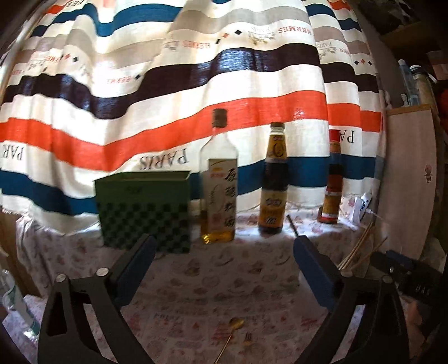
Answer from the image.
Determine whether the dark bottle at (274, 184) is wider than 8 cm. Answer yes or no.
no
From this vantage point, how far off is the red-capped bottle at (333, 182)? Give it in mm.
about 380 mm
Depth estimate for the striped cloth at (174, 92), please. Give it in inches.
about 12.1 in
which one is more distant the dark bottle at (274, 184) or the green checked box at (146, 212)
the dark bottle
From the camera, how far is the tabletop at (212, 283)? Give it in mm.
about 316 mm
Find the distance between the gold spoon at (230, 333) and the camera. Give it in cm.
about 23.1 cm
